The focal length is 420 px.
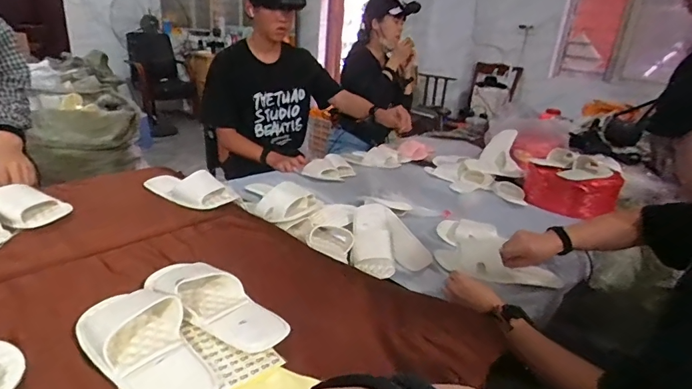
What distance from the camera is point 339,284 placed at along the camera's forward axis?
692mm

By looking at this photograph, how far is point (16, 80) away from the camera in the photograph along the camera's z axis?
102.2cm

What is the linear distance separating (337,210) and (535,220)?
2.208ft

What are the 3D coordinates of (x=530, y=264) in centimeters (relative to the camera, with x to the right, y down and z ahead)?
(42.2, 15.9, 96.1)

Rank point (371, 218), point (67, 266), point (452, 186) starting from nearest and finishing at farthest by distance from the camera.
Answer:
point (67, 266)
point (371, 218)
point (452, 186)

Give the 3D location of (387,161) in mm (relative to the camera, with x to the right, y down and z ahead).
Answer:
(169, -136, 1733)

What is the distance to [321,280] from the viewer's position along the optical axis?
2.315 ft

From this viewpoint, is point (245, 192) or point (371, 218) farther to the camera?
point (245, 192)

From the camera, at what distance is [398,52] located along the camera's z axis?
227.8cm

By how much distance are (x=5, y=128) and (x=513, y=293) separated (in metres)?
1.224

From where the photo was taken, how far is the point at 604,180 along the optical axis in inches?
50.22

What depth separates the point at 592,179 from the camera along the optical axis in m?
1.291

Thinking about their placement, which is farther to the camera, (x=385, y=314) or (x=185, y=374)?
(x=385, y=314)

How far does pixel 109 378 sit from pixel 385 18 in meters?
2.114

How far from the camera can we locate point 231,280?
0.636 meters

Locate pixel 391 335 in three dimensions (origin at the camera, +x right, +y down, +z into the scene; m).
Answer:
(0.062, 0.194, 0.578)

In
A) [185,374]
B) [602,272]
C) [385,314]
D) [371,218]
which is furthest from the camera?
[602,272]

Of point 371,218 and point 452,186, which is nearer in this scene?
point 371,218

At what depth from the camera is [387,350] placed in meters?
0.561

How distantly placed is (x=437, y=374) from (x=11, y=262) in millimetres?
720

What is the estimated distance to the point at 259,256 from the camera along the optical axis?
0.775 metres

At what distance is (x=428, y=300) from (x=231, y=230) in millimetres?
418

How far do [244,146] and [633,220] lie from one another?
136.3 cm
